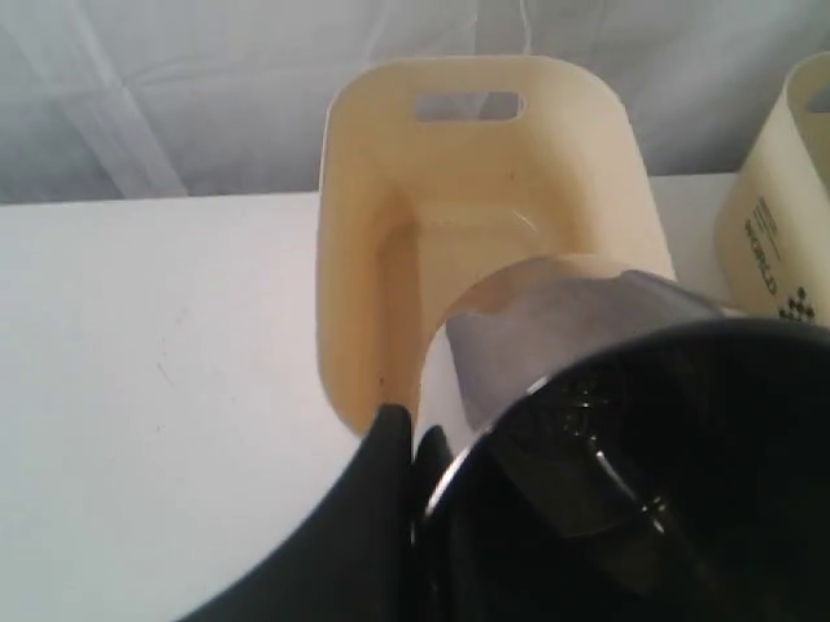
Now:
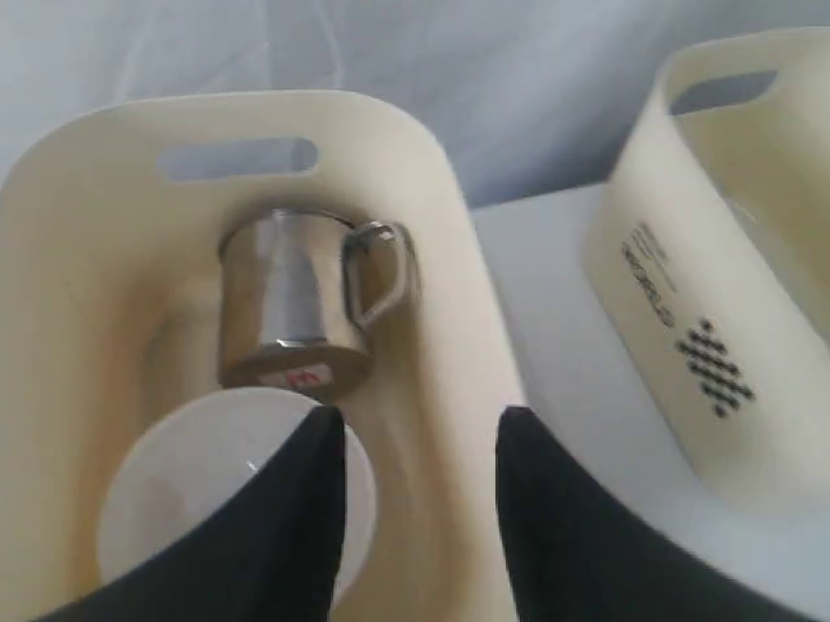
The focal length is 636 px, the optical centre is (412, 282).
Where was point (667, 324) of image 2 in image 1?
[771, 292]
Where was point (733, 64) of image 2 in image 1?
out of view
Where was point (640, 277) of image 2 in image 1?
[755, 249]
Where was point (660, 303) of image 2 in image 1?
[768, 272]
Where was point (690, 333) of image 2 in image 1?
[788, 300]
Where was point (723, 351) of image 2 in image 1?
[812, 316]
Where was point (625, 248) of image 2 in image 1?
[747, 223]
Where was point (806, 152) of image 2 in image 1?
out of view
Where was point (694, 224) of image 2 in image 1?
[802, 205]
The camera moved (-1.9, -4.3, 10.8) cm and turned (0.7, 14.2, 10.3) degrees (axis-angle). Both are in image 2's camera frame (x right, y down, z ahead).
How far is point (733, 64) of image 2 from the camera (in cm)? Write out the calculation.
Match in image 1: out of view, so can't triangulate
Depth by eye ≈ 35.4 cm
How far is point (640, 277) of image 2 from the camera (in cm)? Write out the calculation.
Match in image 1: (755, 249)
Lens distortion: small
With the camera's turn undone = (755, 249) rotated by (-0.7, -14.2, -10.3) degrees = (563, 218)
Shift in x = 563 − 640 = -77 px
Pixels from centre = 563 − 412 = 151 px
Depth = (focal length × move right − pixels from centre × move ahead) ÷ shift = (636 × (-1.9) − 151 × 10.8) ÷ (-77) = (-1208.4 − 1630.8) ÷ (-77) = -2839.2 ÷ (-77) = 36.9 cm
